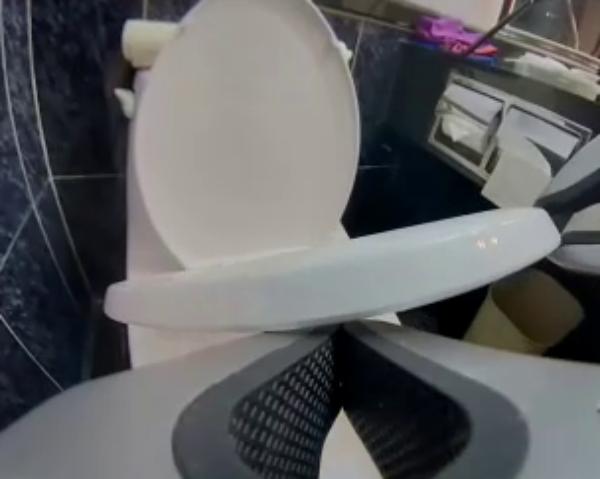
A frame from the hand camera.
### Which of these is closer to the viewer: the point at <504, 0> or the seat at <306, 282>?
seat at <306, 282>

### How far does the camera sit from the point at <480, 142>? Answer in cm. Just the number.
48.1

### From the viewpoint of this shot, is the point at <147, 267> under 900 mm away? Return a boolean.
true

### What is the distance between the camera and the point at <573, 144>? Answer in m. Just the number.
0.323

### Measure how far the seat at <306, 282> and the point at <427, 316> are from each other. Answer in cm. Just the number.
101.9

